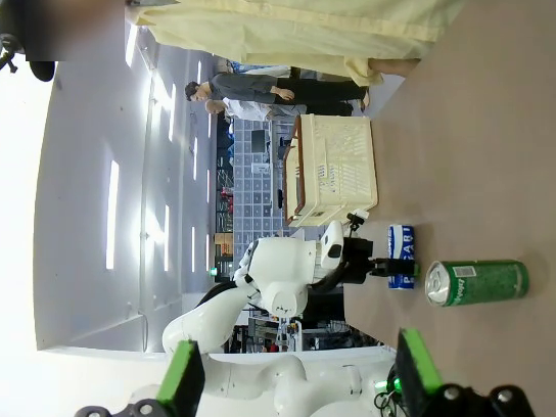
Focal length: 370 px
Estimate depth: the blue can at (401, 239).
(a) 53.9 inches
(b) 27.6 inches
Answer:
b
How far away from the viewer does the spot at pixel (110, 218) sit?
(a) 65.0 inches
(b) 107.3 inches
(c) 177.1 inches
Answer:
b
distance camera the green can at (475, 280)
(a) 14.1 inches
(b) 6.9 inches
Answer:
a
Tell me which of the spot at pixel (51, 118) and the spot at pixel (476, 213) sits nearer to the lens.
(a) the spot at pixel (476, 213)
(b) the spot at pixel (51, 118)
Answer:
a
How far off is the spot at pixel (367, 125) from whoever took this picture?
(a) 62.1 inches
(b) 21.8 inches
(c) 36.8 inches
Answer:
c
Please tell me the depth of the spot at pixel (276, 85) as seen from the camera.
(a) 105.3 inches
(b) 49.6 inches
Answer:
a
depth of the spot at pixel (91, 304)
(a) 174.5 inches
(b) 93.4 inches
Answer:
b
Estimate how far from the lens the spot at pixel (425, 176) is.
(a) 36.9 inches
(b) 25.6 inches
Answer:
b
